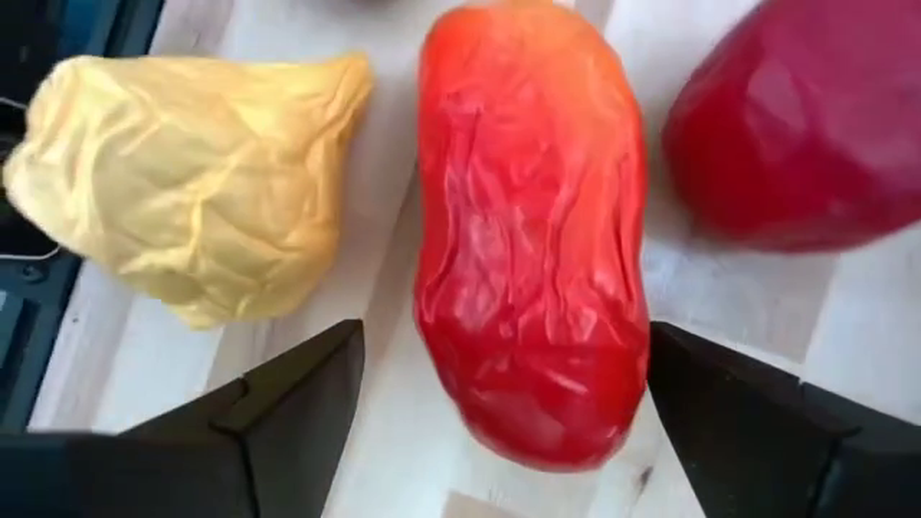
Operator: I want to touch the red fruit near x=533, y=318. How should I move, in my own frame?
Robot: Approximately 0.3 cm right, 1.5 cm up and 1.8 cm back.
